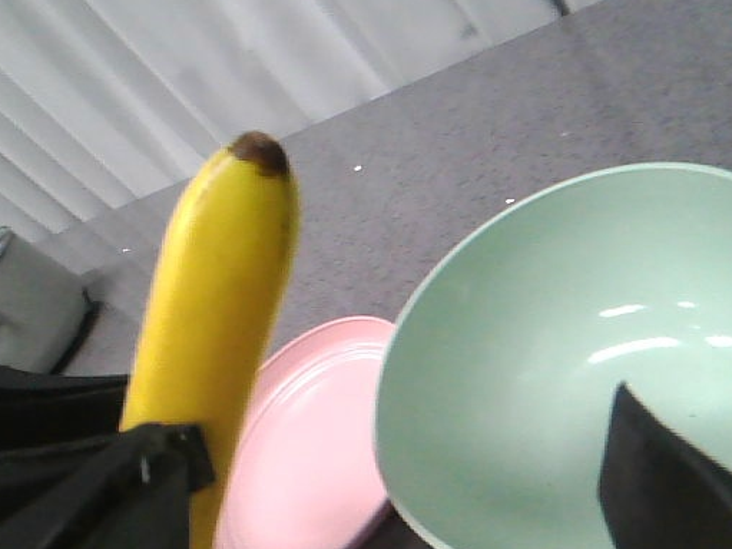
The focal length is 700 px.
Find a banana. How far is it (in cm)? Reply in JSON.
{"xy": [222, 273], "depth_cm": 16.8}
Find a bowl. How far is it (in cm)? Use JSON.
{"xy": [673, 280], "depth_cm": 34.6}
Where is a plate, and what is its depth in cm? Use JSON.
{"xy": [304, 499], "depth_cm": 45.2}
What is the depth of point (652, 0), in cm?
60.2
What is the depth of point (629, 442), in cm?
10.4
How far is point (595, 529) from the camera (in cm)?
29.9
